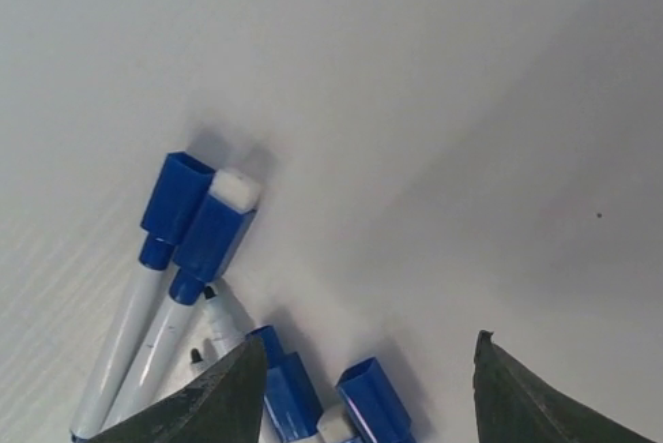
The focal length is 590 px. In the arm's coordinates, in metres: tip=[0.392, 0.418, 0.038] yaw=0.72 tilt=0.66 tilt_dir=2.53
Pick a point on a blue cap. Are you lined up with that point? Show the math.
Blue cap: pixel (188, 175)
Going straight down, the gripper lands at: (384, 321)
Gap right in the image ≈ -0.052 m
Gap up in the image ≈ 0.043 m
Image right, in the arm's axes = (cos(yaw), sin(yaw)) = (cos(0.72), sin(0.72)) = (0.752, 0.659)
Image up, in the arm's axes = (-sin(yaw), cos(yaw)) = (-0.659, 0.752)
Move = gap right · image right + gap up · image up = -0.052 · (0.752, 0.659) + 0.043 · (-0.659, 0.752) = (-0.067, -0.002) m
Goal = tip + move = (0.392, 0.418) + (-0.067, -0.002) = (0.325, 0.416) m
Distance to move = √((-0.067)² + (-0.002)²) = 0.067 m
Lined up (within 0.02 m)? 0.067 ≥ 0.02, so no
